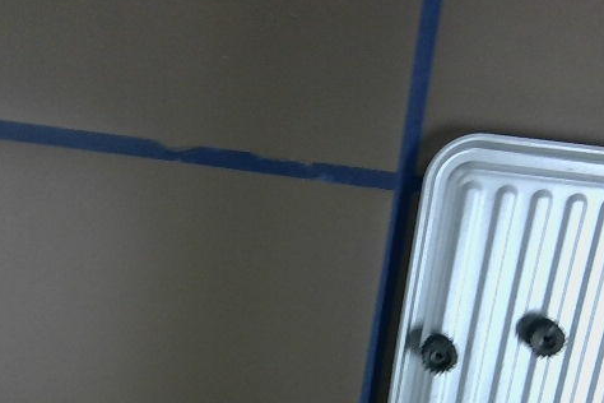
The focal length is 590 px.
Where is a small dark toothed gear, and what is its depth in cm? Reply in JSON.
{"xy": [438, 353], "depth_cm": 33.7}
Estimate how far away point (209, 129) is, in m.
0.302
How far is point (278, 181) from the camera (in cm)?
31.0
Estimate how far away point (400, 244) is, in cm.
33.1
